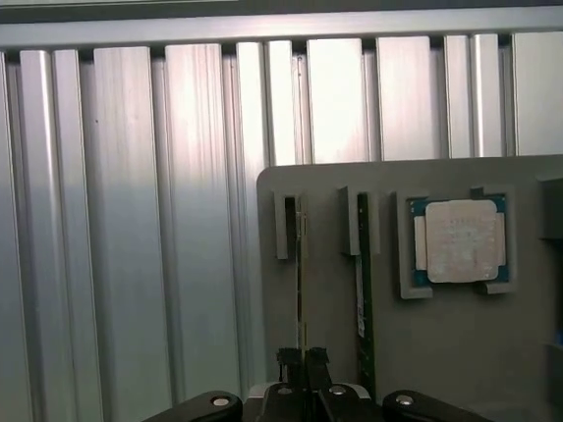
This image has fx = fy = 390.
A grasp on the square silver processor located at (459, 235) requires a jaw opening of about 0.05 m.
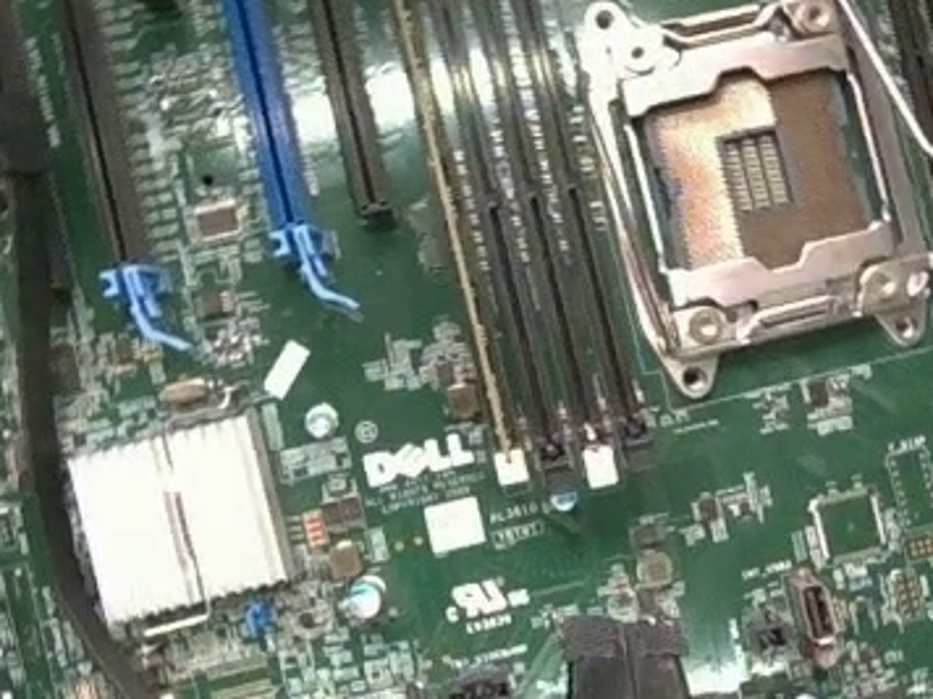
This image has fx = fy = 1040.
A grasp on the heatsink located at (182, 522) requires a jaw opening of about 0.05 m.
